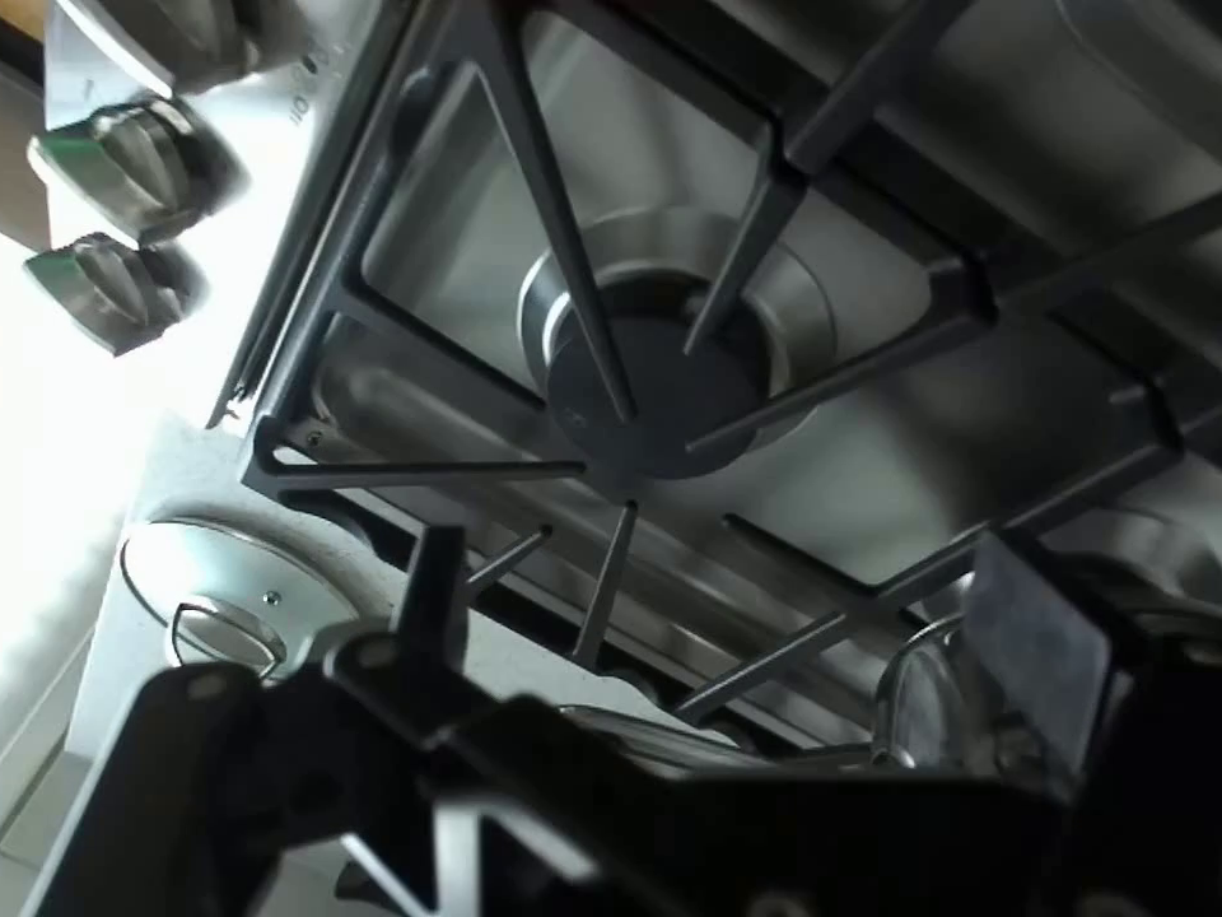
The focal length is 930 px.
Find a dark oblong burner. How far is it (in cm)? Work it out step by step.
Pixel: (699, 390)
Endpoints: (635, 473), (680, 276)
Span in pixels = √((680 − 635)² + (473 − 276)²) = 202 px
Actual span ≈ 8.2 cm
Depth = focal length × actual span / span in pixels = 930 × 8.2 / 202 = 37.8 cm
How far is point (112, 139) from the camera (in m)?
0.334
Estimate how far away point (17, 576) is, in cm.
112.0
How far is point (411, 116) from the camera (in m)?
0.282
